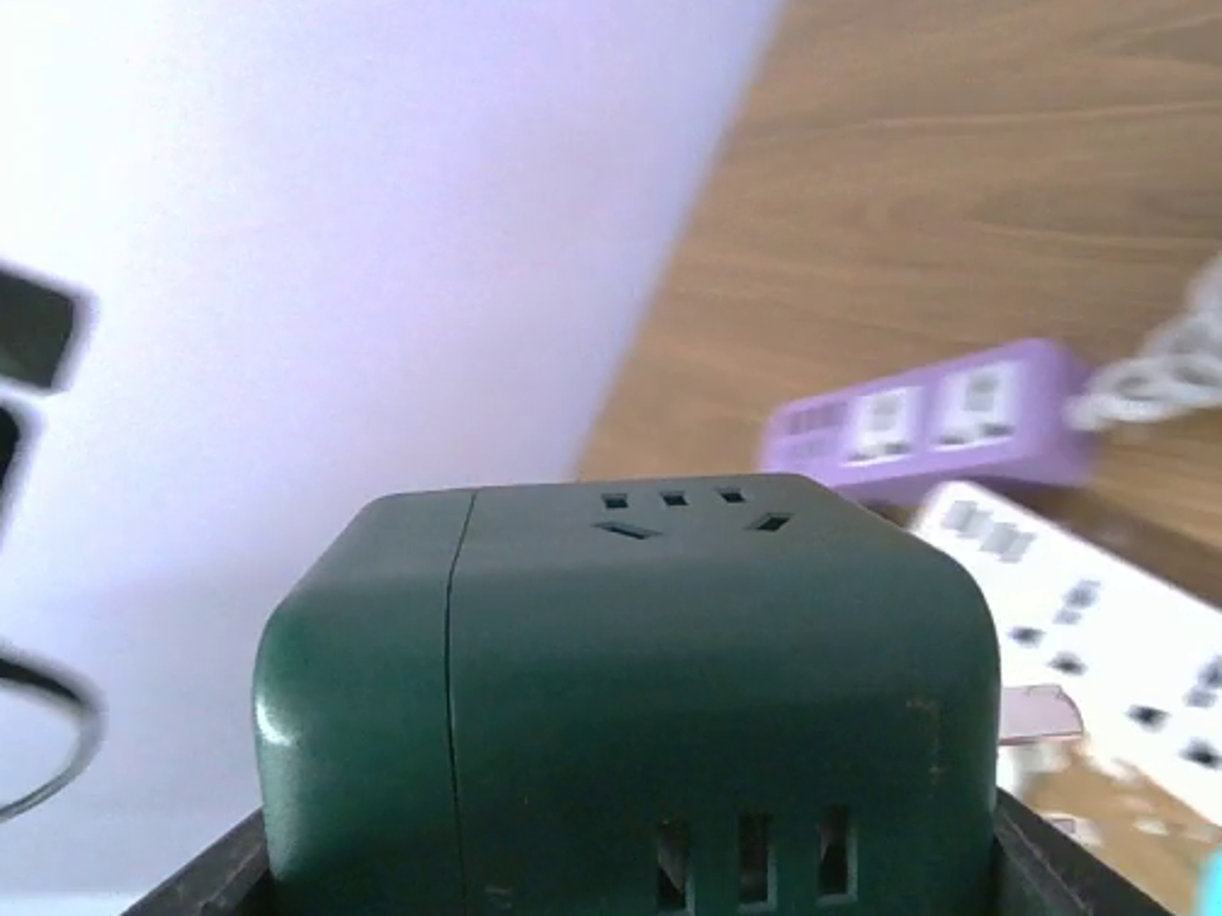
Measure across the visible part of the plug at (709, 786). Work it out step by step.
Real size ≈ 5.7 cm
Edges: (263, 786), (992, 786)
Apparent size = 992 − 263 = 729 px
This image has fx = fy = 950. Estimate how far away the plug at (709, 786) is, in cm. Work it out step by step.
Distance = focal length × real size / apparent size = 950 × 5.7 / 729 = 7.4 cm
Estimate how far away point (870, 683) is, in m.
0.073
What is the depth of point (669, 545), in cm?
8.3
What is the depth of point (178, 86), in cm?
59.6
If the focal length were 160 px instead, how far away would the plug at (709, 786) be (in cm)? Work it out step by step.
Distance = focal length × real size / apparent size = 160 × 5.7 / 729 = 1.3 cm
